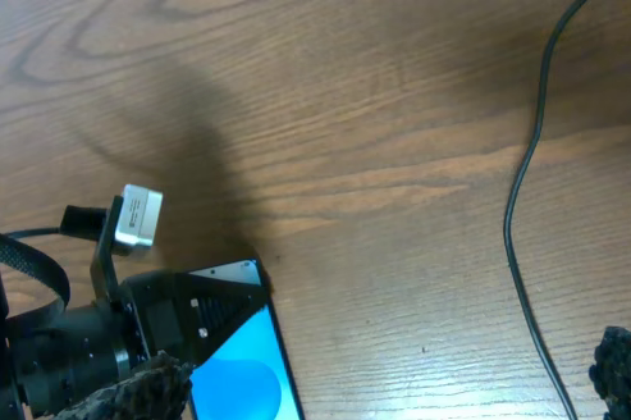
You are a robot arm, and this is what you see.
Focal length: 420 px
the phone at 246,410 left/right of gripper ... left
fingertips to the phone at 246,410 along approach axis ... 0.15m
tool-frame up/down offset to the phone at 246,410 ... 0.18m down
